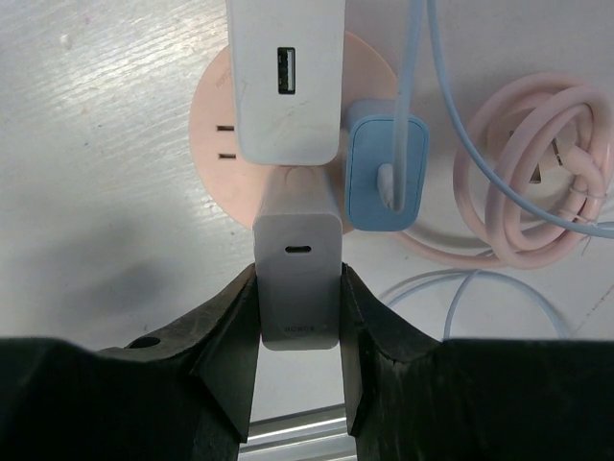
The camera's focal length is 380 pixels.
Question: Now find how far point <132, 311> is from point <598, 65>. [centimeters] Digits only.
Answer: 29.7

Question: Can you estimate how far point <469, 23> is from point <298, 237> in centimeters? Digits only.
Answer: 13.3

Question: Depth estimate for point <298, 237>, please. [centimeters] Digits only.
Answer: 11.9

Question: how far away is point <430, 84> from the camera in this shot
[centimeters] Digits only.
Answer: 18.3

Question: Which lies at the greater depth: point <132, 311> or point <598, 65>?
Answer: point <132, 311>

